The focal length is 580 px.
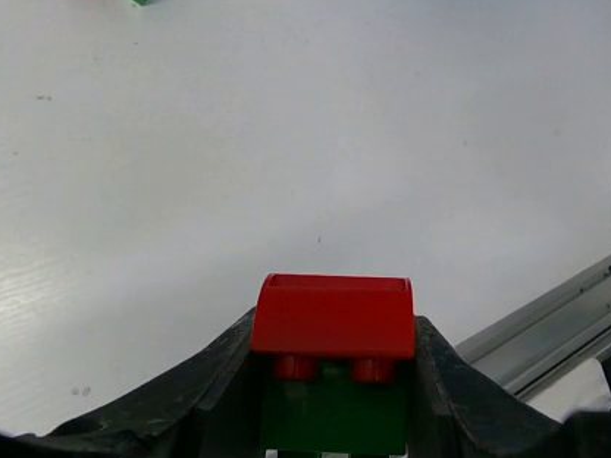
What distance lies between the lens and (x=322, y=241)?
38.0 cm

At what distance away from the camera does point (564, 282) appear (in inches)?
18.12

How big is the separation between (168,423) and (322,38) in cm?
36.1

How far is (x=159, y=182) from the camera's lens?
34.6cm

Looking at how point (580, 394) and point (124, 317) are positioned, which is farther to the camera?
point (580, 394)

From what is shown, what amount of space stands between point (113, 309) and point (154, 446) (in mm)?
278

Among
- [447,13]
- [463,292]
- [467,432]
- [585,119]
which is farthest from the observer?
[585,119]

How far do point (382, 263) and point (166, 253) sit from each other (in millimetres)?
143

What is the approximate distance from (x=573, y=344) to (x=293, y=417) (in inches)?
16.31

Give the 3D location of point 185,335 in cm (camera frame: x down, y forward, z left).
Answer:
(6.2, 34.0, 6.9)

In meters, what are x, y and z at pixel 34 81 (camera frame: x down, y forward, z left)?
(-0.079, 0.329, 0.145)

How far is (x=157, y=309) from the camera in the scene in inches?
13.22

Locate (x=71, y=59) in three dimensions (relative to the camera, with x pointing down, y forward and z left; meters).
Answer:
(-0.094, 0.338, 0.129)

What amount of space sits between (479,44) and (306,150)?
182 millimetres

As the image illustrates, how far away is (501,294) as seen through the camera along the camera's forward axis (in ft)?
1.42

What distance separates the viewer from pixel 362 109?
40.5 cm

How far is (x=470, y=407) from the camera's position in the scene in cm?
8.1

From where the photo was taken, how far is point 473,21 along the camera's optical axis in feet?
1.49

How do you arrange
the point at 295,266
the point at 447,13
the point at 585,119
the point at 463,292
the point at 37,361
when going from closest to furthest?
1. the point at 37,361
2. the point at 295,266
3. the point at 463,292
4. the point at 447,13
5. the point at 585,119

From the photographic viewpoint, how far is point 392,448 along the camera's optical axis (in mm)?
120

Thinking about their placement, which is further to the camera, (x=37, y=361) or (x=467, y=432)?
(x=37, y=361)

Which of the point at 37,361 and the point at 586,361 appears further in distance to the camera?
the point at 586,361

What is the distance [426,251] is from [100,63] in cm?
24.0
